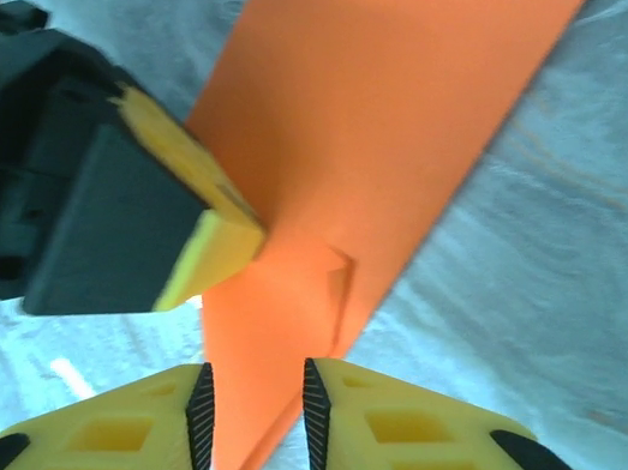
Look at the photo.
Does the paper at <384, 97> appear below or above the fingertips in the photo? above
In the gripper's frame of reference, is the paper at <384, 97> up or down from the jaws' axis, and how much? up: 4.1 cm
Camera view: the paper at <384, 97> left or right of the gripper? right
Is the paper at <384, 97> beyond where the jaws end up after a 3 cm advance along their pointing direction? yes
